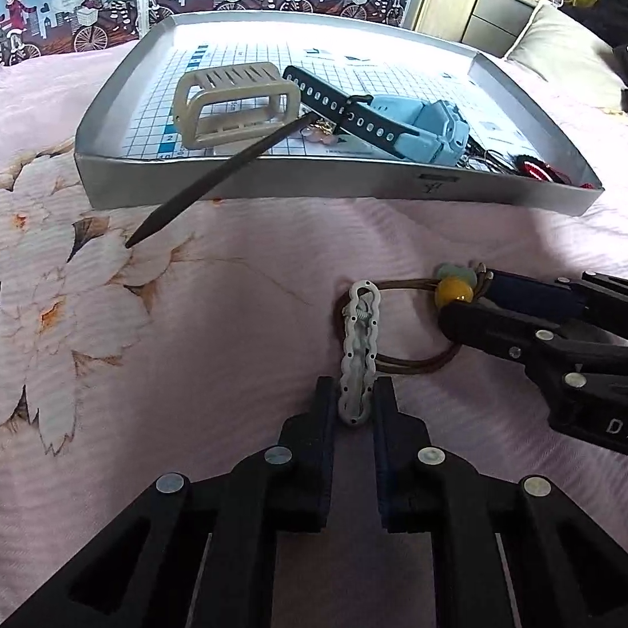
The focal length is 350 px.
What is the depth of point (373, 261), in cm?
15.8
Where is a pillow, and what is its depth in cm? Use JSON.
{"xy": [556, 47], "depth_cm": 57.5}
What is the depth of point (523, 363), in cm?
12.1
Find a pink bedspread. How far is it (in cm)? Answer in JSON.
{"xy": [114, 367], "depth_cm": 10.0}
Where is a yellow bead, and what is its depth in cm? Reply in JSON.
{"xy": [451, 290], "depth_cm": 14.9}
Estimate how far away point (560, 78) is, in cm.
58.1
